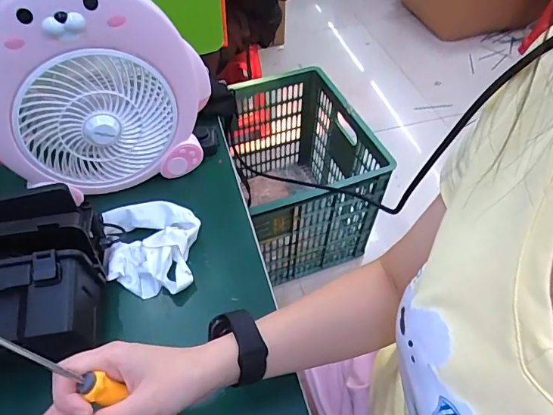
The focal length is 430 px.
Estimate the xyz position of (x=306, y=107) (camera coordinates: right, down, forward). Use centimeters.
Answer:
(8.9, -30.7, 133.1)

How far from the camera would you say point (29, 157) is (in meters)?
0.492

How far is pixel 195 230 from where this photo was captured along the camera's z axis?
0.521m

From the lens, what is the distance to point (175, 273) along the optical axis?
1.659ft

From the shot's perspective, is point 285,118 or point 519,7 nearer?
point 285,118

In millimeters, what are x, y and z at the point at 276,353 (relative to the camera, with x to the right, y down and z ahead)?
(0, 129, 383)

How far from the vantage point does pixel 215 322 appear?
393 mm

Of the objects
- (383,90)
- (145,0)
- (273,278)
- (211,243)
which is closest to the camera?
(145,0)

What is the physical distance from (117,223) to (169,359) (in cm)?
23.1

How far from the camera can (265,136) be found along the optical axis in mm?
1381

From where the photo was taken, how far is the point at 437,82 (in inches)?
68.68

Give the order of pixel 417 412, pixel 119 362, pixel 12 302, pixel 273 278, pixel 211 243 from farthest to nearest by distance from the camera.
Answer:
pixel 273 278 > pixel 211 243 > pixel 12 302 > pixel 119 362 > pixel 417 412

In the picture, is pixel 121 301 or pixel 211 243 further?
pixel 211 243

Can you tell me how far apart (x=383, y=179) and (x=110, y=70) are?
74.7 cm

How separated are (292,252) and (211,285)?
0.681 m

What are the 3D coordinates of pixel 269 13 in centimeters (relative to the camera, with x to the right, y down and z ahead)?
(-2.1, -55.9, 124.3)

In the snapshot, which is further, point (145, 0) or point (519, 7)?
point (519, 7)

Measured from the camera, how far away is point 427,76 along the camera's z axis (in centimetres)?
177.9

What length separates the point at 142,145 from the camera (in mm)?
541

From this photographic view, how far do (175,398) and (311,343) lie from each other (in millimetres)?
130

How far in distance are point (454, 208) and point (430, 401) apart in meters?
0.121

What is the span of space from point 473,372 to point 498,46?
1.967 m

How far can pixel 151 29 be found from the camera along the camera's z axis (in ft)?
1.487
